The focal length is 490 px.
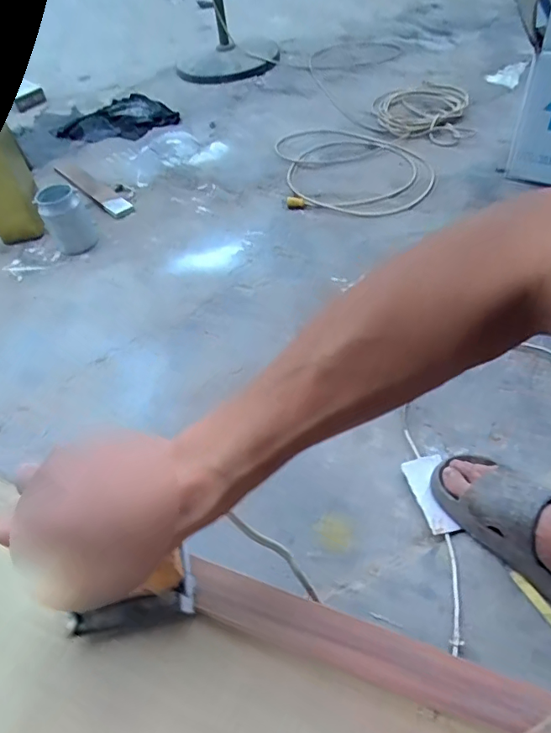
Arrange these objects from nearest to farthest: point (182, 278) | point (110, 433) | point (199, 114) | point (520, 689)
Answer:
1. point (520, 689)
2. point (110, 433)
3. point (182, 278)
4. point (199, 114)

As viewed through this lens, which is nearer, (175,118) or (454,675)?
(454,675)

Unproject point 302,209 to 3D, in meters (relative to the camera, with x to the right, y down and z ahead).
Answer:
(0.066, -0.381, 1.195)

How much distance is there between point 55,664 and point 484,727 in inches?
13.03

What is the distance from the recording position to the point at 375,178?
122.2 centimetres

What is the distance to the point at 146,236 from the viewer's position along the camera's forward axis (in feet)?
3.89

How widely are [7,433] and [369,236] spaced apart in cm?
82.4

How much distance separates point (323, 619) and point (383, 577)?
0.28m

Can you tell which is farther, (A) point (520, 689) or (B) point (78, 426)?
(B) point (78, 426)

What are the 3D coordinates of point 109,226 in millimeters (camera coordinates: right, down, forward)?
(-407, -343, 1211)

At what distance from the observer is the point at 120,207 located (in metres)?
1.26

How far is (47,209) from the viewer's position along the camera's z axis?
1076mm

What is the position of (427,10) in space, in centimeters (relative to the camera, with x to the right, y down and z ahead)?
(58.3, -136.4, 188.9)

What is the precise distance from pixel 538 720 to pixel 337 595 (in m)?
0.31

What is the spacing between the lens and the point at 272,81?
172.2 cm

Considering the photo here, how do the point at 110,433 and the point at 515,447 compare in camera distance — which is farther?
the point at 110,433

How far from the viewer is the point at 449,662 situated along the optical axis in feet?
1.22

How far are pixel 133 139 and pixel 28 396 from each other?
100.7 cm

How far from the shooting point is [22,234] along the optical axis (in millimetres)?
1224

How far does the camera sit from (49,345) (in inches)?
37.88

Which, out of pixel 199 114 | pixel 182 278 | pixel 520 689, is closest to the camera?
pixel 520 689

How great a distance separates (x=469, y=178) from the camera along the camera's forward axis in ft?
3.91

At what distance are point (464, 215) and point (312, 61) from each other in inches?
38.04
